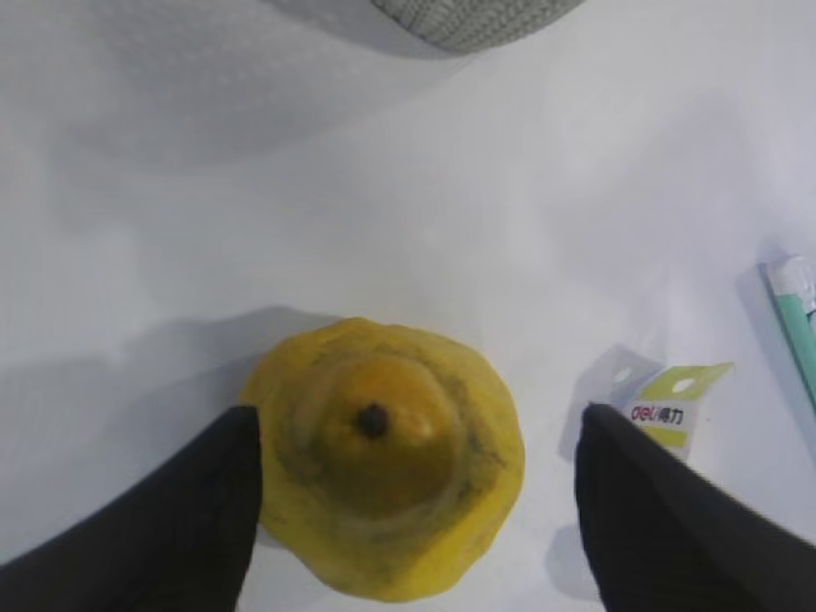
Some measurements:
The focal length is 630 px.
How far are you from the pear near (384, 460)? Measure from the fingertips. About 1 cm straight-line.
